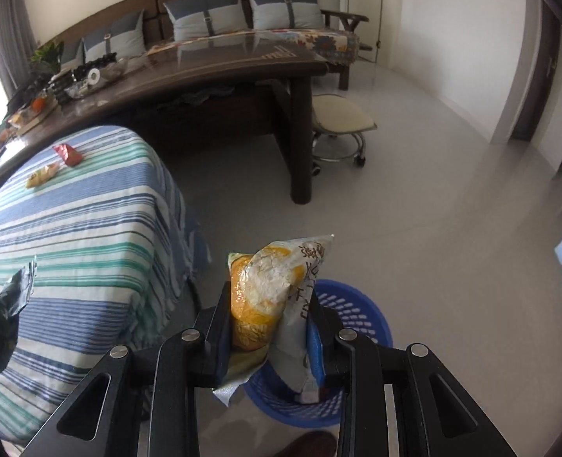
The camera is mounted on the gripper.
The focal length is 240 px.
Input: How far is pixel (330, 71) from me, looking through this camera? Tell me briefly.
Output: Pixel (330, 71) sits about 1.381 metres away.
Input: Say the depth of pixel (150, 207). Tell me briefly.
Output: About 0.250 metres.
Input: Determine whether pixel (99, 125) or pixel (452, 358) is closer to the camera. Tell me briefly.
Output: Pixel (99, 125), by the look of it.
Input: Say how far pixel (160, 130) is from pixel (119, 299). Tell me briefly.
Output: My estimate is 0.805 metres.
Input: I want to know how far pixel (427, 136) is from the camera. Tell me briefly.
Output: Looks like 1.178 metres.
